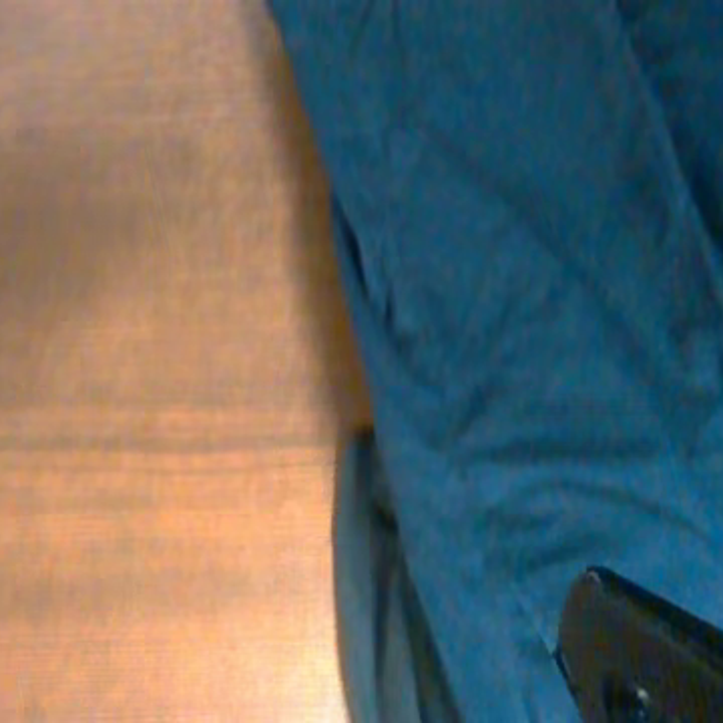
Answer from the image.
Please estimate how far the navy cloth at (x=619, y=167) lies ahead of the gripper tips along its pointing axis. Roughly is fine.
about 0.23 m
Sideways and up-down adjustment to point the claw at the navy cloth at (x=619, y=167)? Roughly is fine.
0.16 m to the right and 0.03 m up
